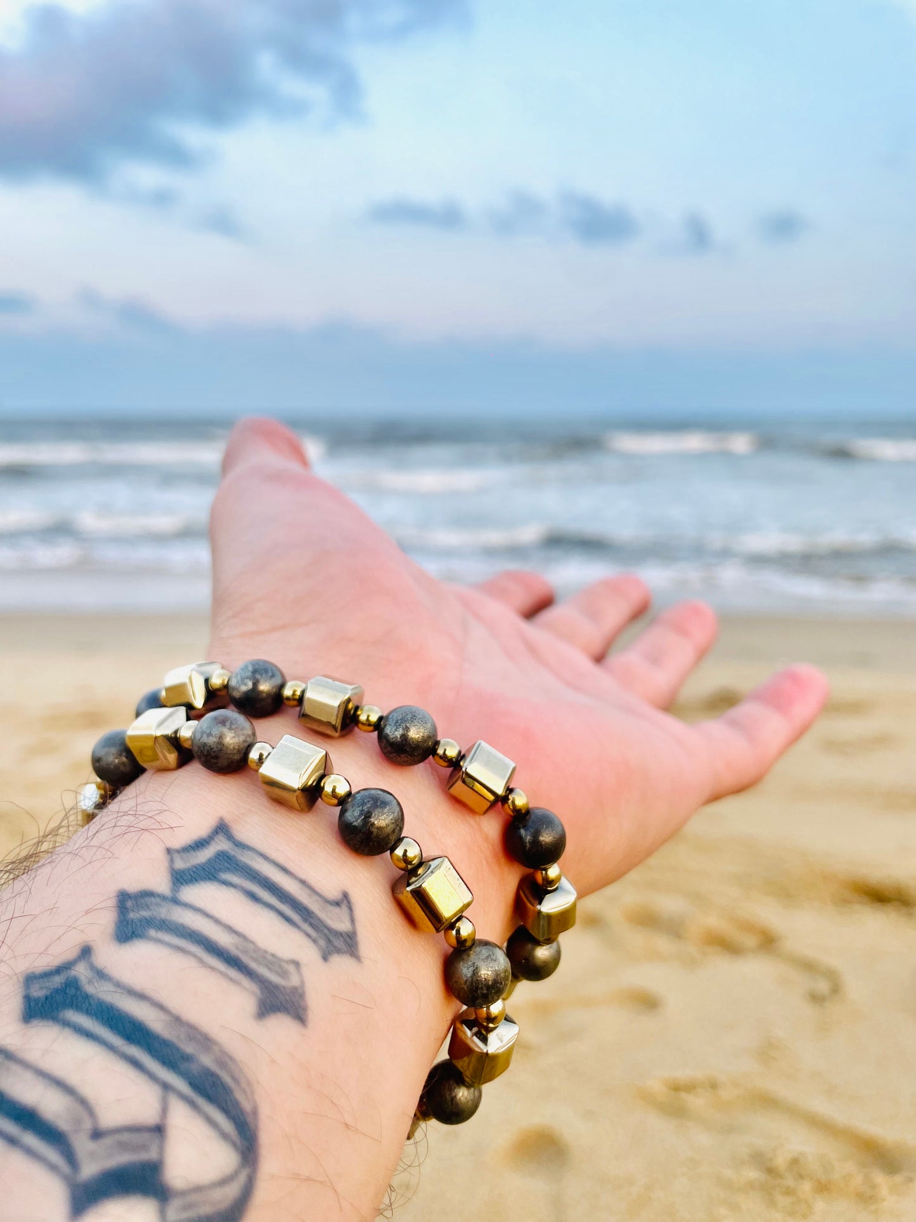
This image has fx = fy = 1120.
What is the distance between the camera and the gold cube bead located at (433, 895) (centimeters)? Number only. 14.8
